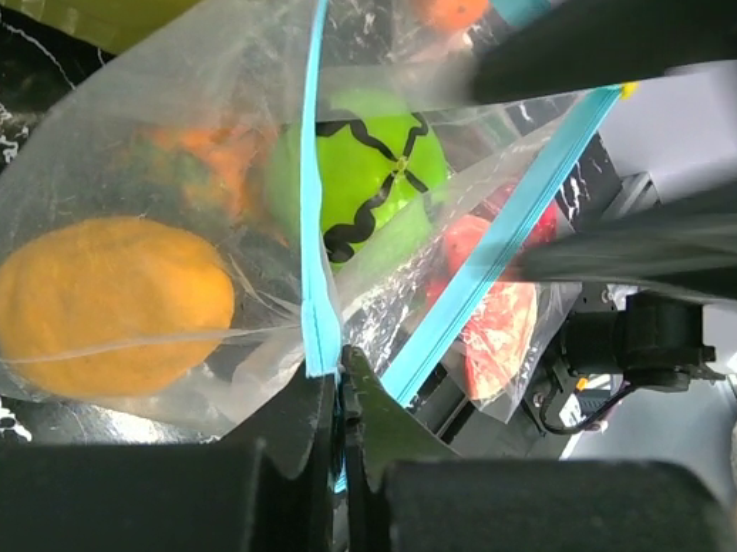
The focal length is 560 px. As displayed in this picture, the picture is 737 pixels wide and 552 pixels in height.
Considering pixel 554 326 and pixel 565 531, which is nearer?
pixel 565 531

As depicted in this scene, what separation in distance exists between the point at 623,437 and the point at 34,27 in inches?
26.39

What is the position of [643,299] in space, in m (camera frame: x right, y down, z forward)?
(0.244, 0.021, 0.498)

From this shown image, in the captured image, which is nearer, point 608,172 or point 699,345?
point 699,345

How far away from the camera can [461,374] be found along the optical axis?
0.450m

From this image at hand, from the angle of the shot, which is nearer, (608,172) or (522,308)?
(522,308)

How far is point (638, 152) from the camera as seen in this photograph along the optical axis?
75.1 centimetres

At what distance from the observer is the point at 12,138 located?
295mm

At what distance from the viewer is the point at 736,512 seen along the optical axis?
0.786 metres

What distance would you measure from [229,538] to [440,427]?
45.4cm

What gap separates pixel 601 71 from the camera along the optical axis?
133 millimetres

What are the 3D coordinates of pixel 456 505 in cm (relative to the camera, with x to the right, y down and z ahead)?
(0.5, 1.4, 3.3)

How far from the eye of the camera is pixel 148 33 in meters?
0.284

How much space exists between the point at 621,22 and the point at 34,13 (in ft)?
0.947

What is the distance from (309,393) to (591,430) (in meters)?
0.571

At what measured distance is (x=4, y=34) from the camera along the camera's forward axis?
0.981 ft

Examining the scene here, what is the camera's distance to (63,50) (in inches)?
12.49

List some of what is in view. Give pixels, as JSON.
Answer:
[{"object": "fake food", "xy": [110, 308]}, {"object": "light-blue zip strip", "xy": [309, 148]}]
